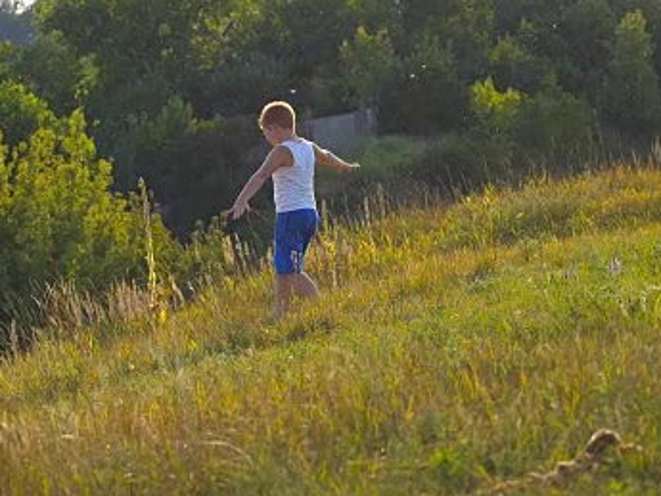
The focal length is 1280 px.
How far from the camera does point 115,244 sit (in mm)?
24764

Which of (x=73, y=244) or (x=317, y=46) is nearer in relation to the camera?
(x=73, y=244)

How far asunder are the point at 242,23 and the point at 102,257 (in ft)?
80.4

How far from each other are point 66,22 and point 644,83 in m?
20.6

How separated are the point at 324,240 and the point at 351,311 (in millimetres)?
3851

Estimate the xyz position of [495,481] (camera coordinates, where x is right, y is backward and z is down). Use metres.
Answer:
(0.52, -4.12, 0.74)

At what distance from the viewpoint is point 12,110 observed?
1318 inches

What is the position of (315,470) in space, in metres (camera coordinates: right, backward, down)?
(-0.05, -4.36, 0.75)

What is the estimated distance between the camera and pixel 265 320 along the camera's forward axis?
29.2 feet

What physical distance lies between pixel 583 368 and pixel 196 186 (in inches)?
1343

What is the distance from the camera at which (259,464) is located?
174 inches

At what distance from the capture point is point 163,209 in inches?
1546

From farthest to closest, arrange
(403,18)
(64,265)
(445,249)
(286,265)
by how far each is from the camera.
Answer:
(403,18)
(64,265)
(445,249)
(286,265)

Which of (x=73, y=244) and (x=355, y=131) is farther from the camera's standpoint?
(x=355, y=131)

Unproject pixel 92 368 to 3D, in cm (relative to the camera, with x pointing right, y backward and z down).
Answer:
(-147, -787, 75)

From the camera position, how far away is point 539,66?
4434 centimetres

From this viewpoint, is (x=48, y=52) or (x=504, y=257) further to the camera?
(x=48, y=52)

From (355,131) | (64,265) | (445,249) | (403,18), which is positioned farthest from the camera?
(403,18)

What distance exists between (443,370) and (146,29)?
4231cm

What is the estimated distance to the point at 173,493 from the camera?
431 cm

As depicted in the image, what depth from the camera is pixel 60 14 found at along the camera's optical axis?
4683 cm

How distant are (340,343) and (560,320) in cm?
117

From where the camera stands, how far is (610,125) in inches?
1687
